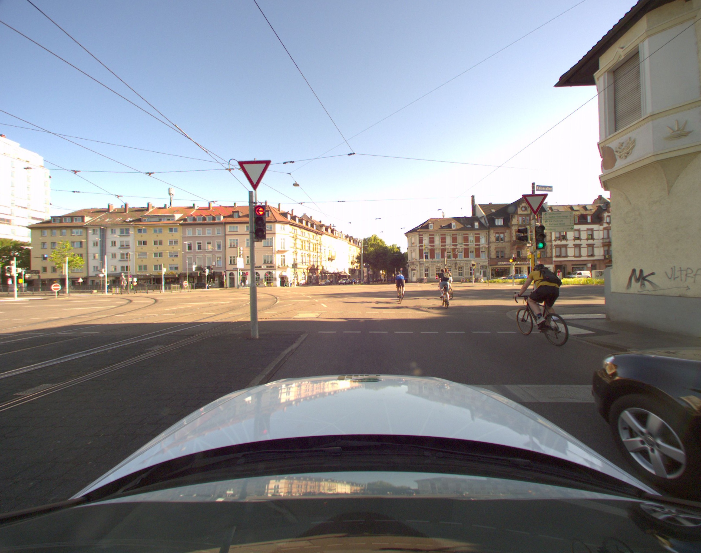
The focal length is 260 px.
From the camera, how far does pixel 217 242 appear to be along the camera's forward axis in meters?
58.6

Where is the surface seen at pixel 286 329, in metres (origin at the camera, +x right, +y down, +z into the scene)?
(-1.92, 1.50, 7.28)

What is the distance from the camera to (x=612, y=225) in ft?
24.6

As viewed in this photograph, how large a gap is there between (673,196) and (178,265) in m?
70.3

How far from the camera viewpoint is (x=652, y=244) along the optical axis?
21.4 feet

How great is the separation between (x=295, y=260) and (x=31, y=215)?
87.6 metres

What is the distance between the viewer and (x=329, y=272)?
258 feet

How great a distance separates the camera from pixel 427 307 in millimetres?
12223

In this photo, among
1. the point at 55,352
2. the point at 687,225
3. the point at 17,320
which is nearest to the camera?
the point at 55,352

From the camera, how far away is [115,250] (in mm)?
58626

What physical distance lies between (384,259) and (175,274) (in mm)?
49234

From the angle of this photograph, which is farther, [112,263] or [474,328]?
[112,263]

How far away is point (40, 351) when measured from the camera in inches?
208

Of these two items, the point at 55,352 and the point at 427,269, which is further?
the point at 427,269

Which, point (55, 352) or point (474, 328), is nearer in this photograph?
point (55, 352)

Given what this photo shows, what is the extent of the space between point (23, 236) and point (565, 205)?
5762 inches

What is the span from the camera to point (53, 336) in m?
6.95

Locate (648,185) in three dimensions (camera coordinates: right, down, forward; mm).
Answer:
(7199, -2184, 6453)

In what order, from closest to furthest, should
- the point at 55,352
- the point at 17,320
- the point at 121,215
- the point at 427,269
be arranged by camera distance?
the point at 55,352
the point at 17,320
the point at 427,269
the point at 121,215

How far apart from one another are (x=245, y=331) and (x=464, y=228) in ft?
191

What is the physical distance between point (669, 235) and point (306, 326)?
30.4 ft

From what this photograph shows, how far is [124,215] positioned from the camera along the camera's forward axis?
2426 inches

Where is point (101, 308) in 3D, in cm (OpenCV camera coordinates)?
(-1414, 184, 1461)
